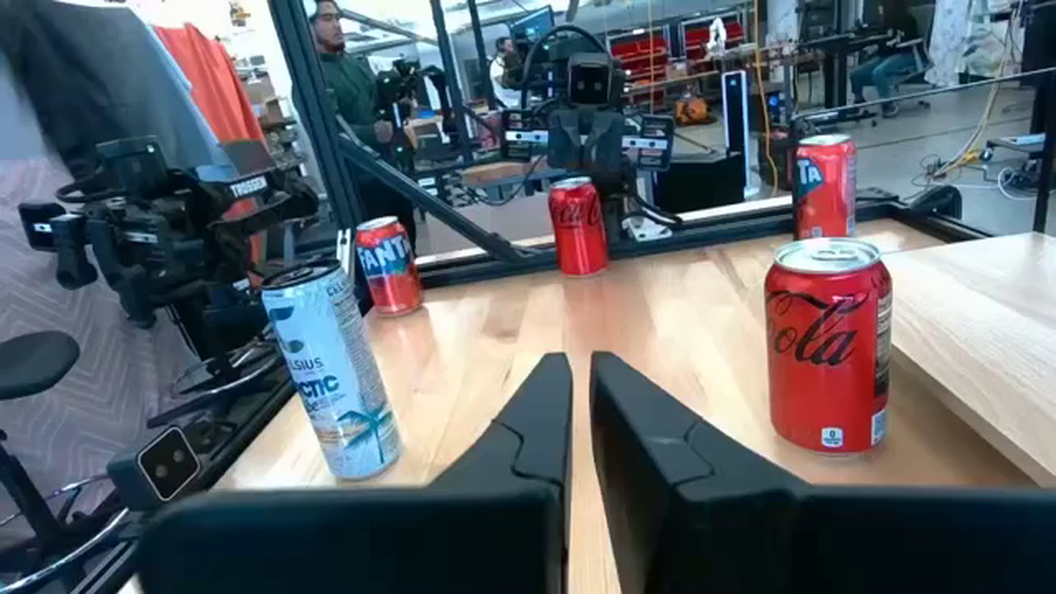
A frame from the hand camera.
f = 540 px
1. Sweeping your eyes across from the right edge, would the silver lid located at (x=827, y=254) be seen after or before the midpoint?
before
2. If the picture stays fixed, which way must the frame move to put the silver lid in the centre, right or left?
right
